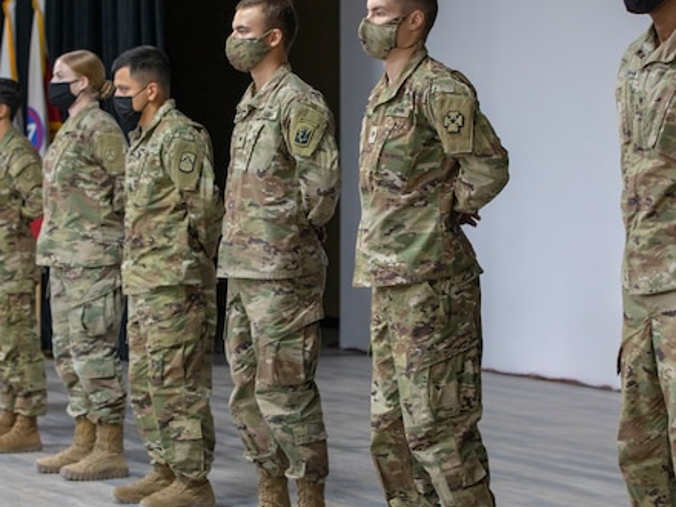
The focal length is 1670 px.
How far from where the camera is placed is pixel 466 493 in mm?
3904

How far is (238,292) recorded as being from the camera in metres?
4.53

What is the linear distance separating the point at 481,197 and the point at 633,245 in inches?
20.5

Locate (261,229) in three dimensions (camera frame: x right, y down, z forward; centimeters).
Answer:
(-20, -6, 443)

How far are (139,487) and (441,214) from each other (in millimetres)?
1863

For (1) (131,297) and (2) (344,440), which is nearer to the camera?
(1) (131,297)

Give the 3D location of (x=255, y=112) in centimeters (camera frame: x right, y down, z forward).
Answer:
(-22, -38, 451)

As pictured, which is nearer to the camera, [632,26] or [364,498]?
[364,498]

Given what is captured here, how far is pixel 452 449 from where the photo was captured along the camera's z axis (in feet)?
12.7

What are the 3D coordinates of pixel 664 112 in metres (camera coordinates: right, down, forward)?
(0.65, -0.28, 3.34)

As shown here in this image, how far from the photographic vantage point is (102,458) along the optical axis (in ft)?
19.0

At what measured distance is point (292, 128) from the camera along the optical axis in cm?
438

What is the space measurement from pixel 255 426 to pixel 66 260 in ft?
4.25

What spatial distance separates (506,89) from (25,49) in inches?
135

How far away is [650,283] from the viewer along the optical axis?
3.34m

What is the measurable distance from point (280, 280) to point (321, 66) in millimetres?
8518

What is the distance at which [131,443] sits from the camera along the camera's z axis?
6661 mm

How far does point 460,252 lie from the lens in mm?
3941

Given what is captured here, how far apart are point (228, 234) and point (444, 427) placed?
978 mm

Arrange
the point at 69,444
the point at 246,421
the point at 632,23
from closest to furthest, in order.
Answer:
the point at 246,421 < the point at 69,444 < the point at 632,23

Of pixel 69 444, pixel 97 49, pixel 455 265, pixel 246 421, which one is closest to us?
pixel 455 265

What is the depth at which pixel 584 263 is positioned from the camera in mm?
8642

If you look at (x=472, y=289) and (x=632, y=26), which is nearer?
(x=472, y=289)
